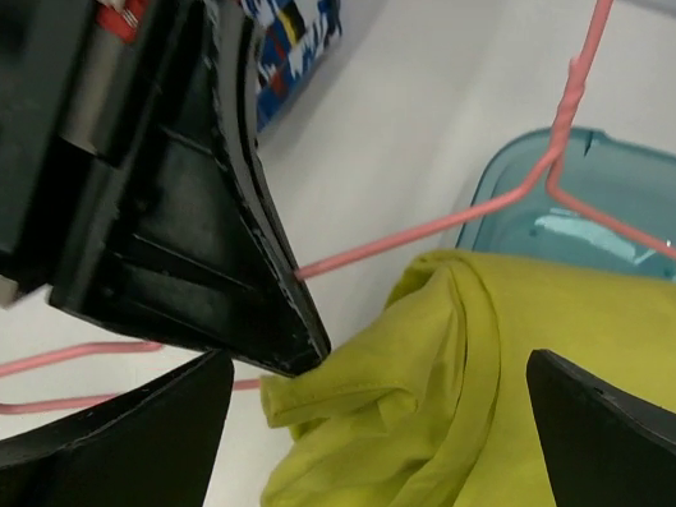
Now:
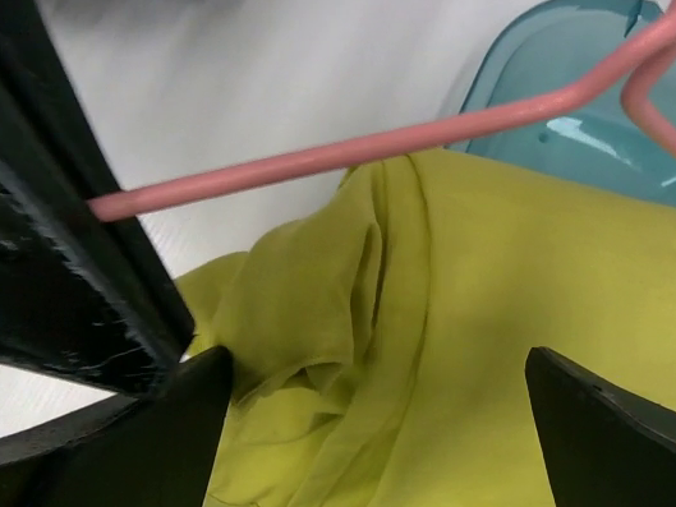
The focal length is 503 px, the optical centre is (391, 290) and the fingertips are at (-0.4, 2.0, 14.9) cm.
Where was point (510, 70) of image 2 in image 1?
[498, 190]
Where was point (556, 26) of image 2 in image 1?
[526, 155]
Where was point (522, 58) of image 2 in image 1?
[505, 180]
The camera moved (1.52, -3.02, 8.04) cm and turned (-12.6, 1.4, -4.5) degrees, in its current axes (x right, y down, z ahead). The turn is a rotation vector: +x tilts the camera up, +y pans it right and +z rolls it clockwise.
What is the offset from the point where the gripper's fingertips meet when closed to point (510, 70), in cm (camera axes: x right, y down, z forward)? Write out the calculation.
In image 1: (498, 190)
Lens distortion: small
With the camera's turn undone = (498, 190) rotated by (12.6, -1.4, 4.5) degrees = (505, 78)
Parallax in y = 78 − 70 = 8 px, too small to triangulate
Depth by eye ≈ 29.9 cm
Right of the camera ≈ 7.2 cm
Down from the camera ≈ -13.2 cm
From the fingertips = (right, down, depth) − fingertips = (7.2, -13.2, 29.9) − (-0.4, 2.0, 14.9) = (7.6, -15.2, 15.0) cm
Between the fingers? no
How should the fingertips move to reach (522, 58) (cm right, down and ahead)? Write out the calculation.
In image 1: (505, 180)
Lens distortion: small
With the camera's turn undone = (505, 180) rotated by (12.6, -1.4, 4.5) degrees = (514, 67)
Parallax in y = 67 − 58 = 9 px, too small to triangulate
Depth by eye ≈ 30.0 cm
Right of the camera ≈ 7.9 cm
Down from the camera ≈ -14.0 cm
From the fingertips = (right, down, depth) − fingertips = (7.9, -14.0, 30.0) − (-0.4, 2.0, 14.9) = (8.3, -16.0, 15.1) cm
Between the fingers? no
